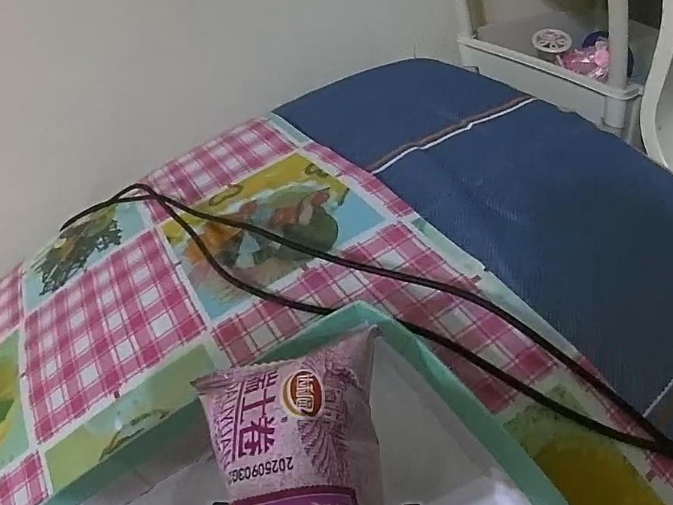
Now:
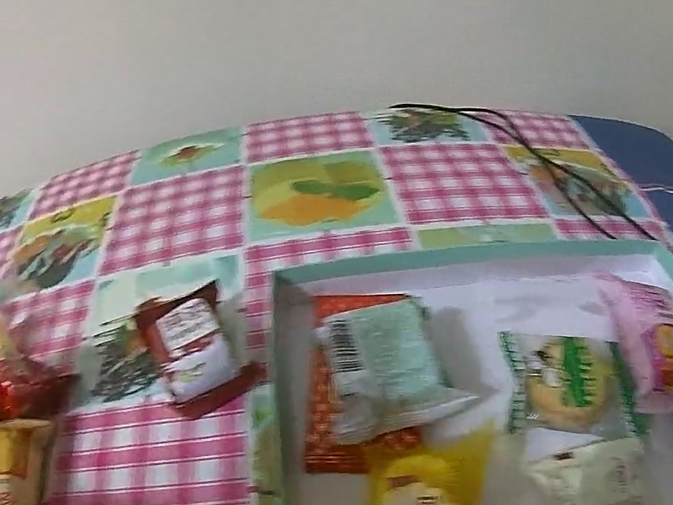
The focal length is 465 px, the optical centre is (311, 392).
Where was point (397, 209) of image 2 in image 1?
[27, 424]
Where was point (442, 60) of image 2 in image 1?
[77, 148]
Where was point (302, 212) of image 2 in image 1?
out of view
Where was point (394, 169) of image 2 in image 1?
[31, 354]
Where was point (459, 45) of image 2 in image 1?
[86, 117]
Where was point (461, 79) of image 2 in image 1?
[112, 153]
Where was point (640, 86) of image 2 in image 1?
[359, 17]
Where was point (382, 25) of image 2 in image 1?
out of view
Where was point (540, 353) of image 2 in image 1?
out of view
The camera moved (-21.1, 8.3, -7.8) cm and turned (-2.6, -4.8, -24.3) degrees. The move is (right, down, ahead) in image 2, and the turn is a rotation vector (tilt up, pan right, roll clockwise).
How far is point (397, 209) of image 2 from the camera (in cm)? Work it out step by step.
In image 1: (27, 424)
Lens distortion: too large to triangulate
Depth by eye ≈ 33.9 cm
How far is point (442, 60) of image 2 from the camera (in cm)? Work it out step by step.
In image 1: (77, 148)
Lens distortion: too large to triangulate
Depth by eye ≈ 39.8 cm
